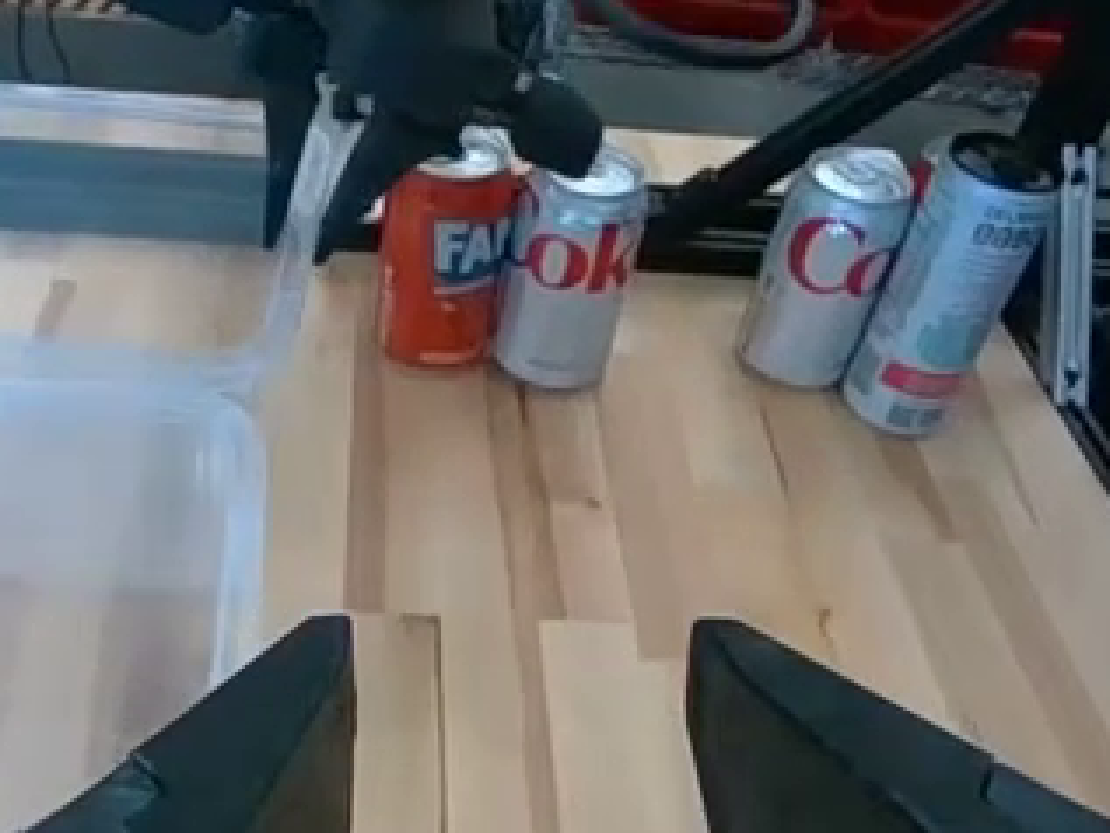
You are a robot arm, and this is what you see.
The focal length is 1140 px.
Estimate the camera's range to the silver soda can at x=985, y=222. Answer in mm.
approximately 534 mm
Measure the silver soda can at x=985, y=222 to the red can at x=449, y=215, straight line. Answer in mm.
approximately 254 mm
Please estimate the real-world length of the silver soda can at x=985, y=222, taking its longest visible dimension. Answer in mm.
approximately 156 mm
How far should the jaws open to grab the silver soda can at x=985, y=222? Answer in mm.
approximately 54 mm
I'd like the distance from the camera to the red can at x=449, y=215. Answer in mm.
approximately 551 mm
